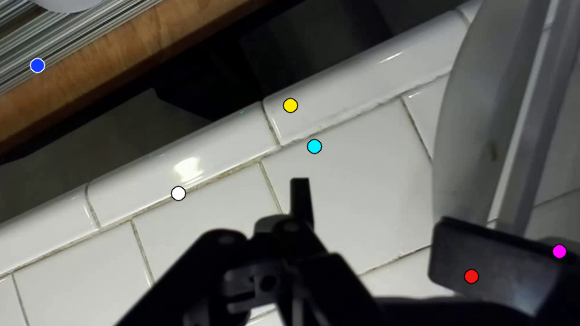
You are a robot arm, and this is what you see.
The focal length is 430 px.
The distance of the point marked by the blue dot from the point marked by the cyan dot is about 38.9 centimetres.
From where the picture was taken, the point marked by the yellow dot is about 31.4 centimetres away.
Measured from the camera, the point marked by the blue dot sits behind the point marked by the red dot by 37.9 centimetres.
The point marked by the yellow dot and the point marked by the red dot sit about 20.7 centimetres from each other.
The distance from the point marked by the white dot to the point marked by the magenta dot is 26.2 centimetres.
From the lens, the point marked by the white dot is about 32.6 centimetres away.
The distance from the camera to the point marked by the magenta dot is 11.8 centimetres.
